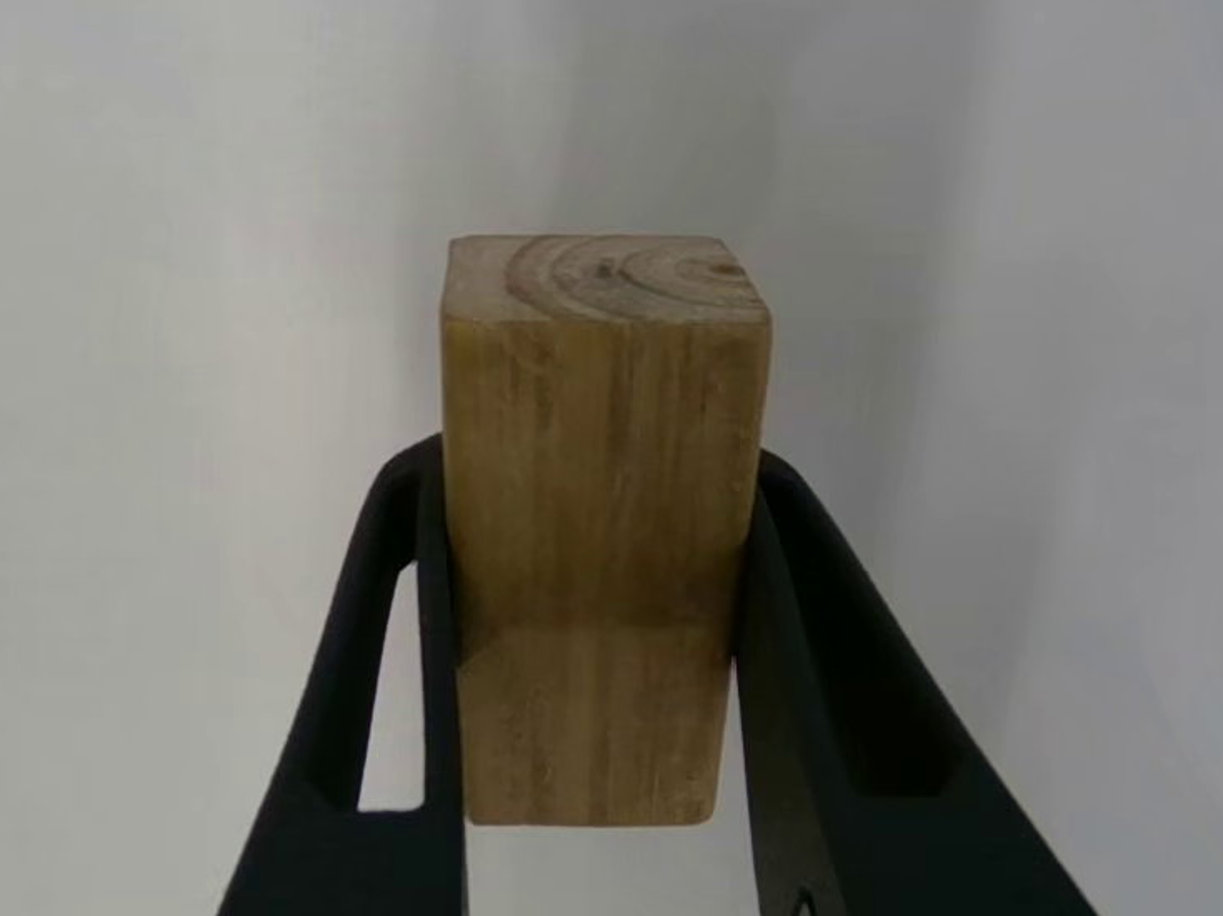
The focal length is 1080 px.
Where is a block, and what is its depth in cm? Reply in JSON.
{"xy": [600, 403], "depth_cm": 10.1}
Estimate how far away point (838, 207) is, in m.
0.168
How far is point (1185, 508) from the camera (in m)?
0.185
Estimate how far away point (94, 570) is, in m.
0.199
